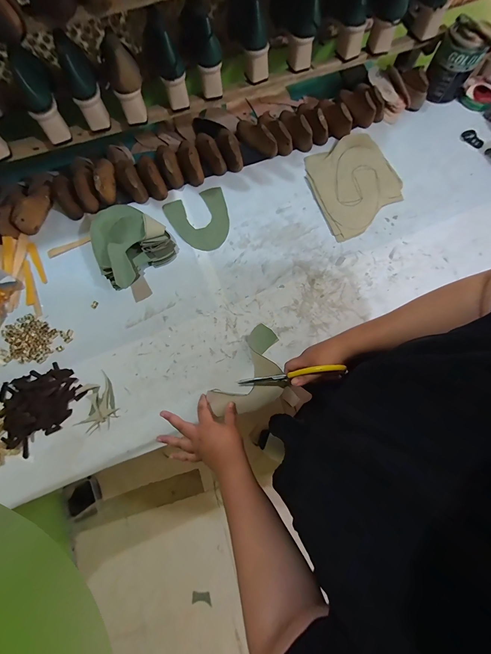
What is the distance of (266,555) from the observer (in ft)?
1.257

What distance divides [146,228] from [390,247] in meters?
0.580

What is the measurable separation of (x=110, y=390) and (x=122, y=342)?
10.6 cm

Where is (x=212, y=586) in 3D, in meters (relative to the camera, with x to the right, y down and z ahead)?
(-0.142, 1.133, 1.169)

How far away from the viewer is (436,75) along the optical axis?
0.720m

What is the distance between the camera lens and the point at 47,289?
0.641m

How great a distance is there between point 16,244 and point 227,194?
531mm

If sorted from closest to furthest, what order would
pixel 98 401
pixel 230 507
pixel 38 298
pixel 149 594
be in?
pixel 230 507
pixel 98 401
pixel 38 298
pixel 149 594

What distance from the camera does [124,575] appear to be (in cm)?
112.8

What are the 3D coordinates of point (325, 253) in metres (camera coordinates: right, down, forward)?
(0.194, -0.178, 0.646)

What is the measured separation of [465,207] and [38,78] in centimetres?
100.7

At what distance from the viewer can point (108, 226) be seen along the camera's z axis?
1.959ft

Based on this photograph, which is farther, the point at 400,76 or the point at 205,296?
the point at 400,76

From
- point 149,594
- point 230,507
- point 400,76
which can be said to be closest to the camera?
point 230,507

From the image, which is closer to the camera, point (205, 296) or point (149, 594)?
point (205, 296)

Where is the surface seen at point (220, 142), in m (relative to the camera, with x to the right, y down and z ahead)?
(-0.065, -0.483, 0.699)

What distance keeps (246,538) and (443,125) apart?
3.527ft

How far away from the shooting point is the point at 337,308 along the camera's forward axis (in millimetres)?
611

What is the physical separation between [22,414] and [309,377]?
1.868 feet

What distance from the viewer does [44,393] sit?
1.836ft

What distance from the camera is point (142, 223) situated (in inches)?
24.43

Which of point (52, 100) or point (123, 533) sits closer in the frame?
point (52, 100)

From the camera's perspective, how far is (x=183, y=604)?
3.777 feet
